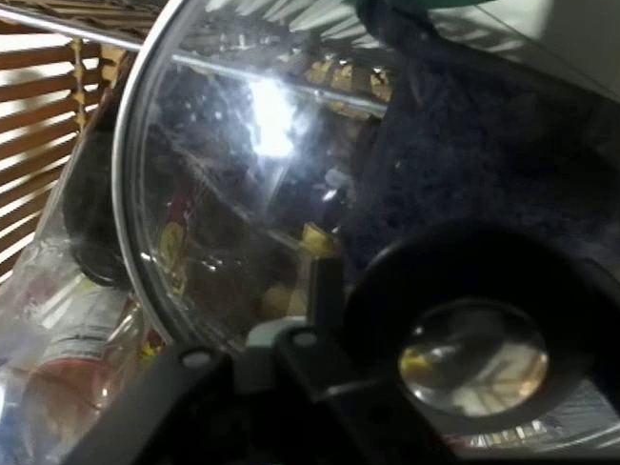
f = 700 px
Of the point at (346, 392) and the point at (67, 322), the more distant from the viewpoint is the point at (67, 322).
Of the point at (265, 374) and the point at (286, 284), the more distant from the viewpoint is the point at (286, 284).
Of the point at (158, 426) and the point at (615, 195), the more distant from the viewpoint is the point at (615, 195).
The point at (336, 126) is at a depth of 203mm.
